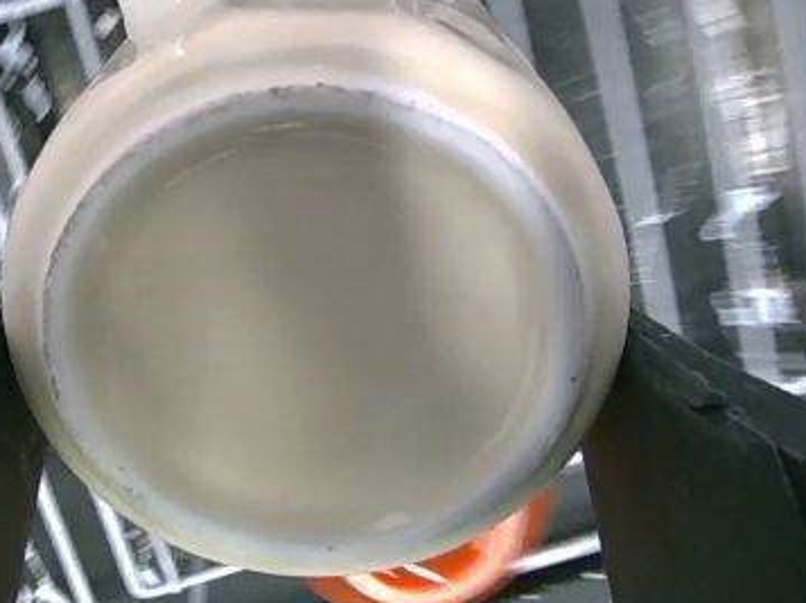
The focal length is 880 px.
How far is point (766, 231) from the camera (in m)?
0.303
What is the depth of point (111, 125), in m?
0.103
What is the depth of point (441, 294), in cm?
10.9
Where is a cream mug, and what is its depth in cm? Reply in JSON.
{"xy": [314, 285], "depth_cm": 10.9}
